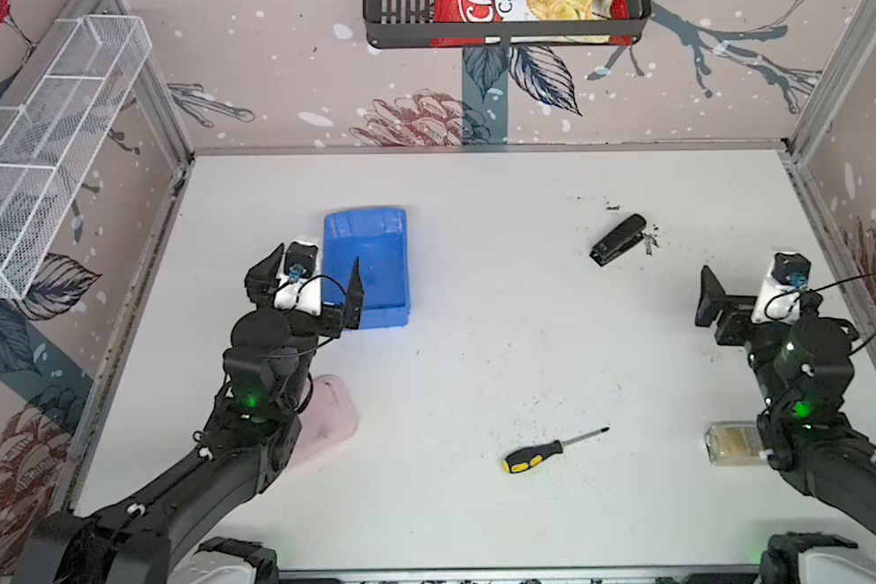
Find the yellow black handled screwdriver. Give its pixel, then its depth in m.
(529, 457), 0.845 m
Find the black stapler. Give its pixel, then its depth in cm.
(627, 234), 106.0 cm
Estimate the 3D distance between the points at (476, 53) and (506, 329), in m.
0.48
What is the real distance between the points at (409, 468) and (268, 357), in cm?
32.7
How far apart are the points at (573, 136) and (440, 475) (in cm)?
67.7
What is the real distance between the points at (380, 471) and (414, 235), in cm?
38.5
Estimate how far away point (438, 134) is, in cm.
125.8
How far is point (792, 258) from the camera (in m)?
0.73
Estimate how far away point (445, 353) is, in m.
0.97
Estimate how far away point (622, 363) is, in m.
0.96
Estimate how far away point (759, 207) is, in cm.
115.1
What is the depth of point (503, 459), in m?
0.85
